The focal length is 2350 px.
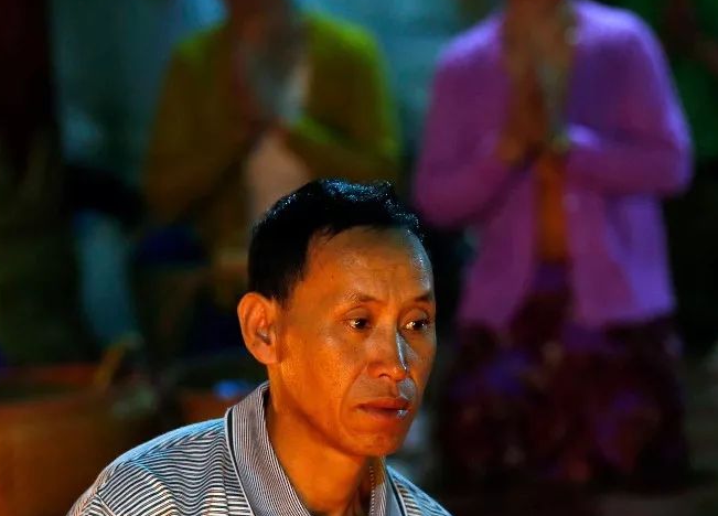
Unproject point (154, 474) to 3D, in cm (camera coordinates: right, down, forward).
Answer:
(-23, 25, 267)

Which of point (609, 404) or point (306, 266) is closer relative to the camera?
point (306, 266)

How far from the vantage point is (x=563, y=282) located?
643 centimetres

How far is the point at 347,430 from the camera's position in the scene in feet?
8.76

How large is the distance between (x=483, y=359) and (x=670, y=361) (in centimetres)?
51

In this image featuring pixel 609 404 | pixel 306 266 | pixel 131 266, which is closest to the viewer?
pixel 306 266

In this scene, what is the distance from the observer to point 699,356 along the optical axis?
808 centimetres

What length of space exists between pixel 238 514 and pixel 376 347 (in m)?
0.24

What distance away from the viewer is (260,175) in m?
6.84

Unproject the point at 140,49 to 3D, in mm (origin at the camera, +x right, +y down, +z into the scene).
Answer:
(-810, -775, 8767)

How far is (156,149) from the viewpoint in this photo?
6.97 metres

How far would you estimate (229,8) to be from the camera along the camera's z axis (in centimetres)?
683

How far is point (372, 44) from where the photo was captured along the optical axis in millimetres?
6853

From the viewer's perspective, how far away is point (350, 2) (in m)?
8.97

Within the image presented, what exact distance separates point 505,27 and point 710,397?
60.8 inches

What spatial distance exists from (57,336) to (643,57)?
1978 millimetres

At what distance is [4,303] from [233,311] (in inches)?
28.7

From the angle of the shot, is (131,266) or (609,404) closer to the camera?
(609,404)

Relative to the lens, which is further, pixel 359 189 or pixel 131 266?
pixel 131 266

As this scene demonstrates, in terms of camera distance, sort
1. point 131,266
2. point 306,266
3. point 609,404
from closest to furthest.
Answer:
point 306,266 → point 609,404 → point 131,266

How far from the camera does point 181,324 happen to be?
22.4 ft

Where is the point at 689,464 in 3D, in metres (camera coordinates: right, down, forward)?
(0.89, 0.55, 6.30)

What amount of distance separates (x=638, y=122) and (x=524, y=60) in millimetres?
348
